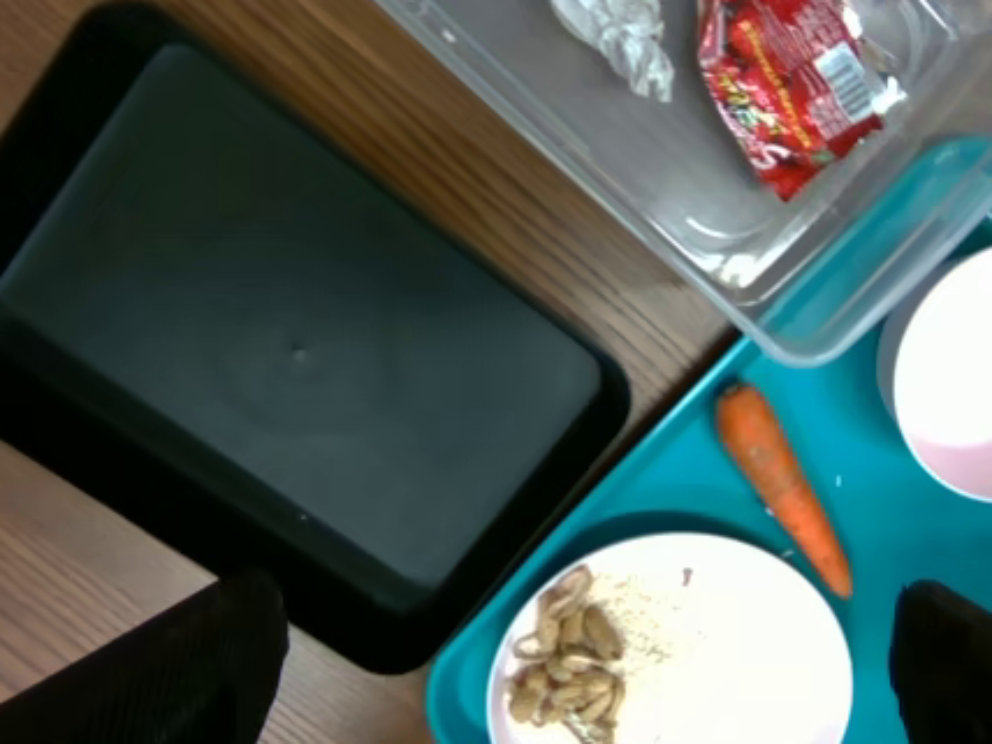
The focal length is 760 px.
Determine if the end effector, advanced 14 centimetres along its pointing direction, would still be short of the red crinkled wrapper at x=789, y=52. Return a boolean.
true
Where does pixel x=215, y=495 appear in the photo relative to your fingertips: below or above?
above
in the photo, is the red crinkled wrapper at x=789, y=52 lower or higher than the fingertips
higher
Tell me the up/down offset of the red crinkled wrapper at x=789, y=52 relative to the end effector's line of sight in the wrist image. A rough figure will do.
4 centimetres up
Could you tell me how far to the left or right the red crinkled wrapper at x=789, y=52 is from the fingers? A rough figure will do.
8 centimetres to the right
